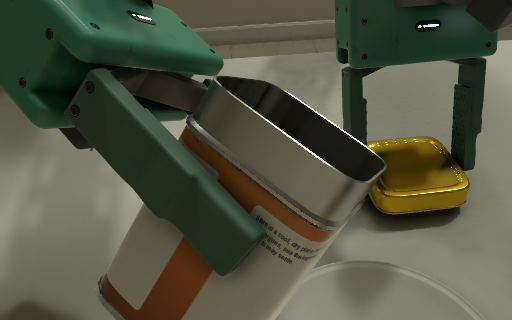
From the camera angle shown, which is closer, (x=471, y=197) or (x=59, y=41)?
(x=59, y=41)

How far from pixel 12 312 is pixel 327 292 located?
216 millimetres

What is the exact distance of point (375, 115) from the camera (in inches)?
19.53

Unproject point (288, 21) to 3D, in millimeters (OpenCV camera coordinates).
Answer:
(176, -750, 2512)

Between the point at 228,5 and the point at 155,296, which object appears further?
the point at 228,5

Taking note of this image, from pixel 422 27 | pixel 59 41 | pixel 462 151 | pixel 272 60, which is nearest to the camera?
pixel 59 41

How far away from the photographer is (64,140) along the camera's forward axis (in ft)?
1.58

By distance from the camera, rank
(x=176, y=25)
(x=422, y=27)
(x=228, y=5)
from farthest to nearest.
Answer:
(x=228, y=5)
(x=422, y=27)
(x=176, y=25)

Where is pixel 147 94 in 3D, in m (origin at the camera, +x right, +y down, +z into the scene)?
(-0.056, -0.034, 0.237)

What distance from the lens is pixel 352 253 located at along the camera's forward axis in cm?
34.9

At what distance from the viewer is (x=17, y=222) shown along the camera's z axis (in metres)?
0.39

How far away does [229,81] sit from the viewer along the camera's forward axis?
0.649 ft

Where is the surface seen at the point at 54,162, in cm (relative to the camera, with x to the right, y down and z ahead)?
(-19.6, 0.2, 45.2)

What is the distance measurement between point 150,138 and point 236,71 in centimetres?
42.9

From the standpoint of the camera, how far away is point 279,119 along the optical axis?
241 millimetres

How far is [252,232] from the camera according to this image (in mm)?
163

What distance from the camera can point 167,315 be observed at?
0.635ft

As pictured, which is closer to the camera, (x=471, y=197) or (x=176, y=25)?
(x=176, y=25)

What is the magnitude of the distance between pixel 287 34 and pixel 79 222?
7.554 ft

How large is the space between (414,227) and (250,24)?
2284 millimetres

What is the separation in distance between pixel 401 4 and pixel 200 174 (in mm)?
226

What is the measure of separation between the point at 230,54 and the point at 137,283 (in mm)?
2341

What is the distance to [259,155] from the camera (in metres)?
0.17
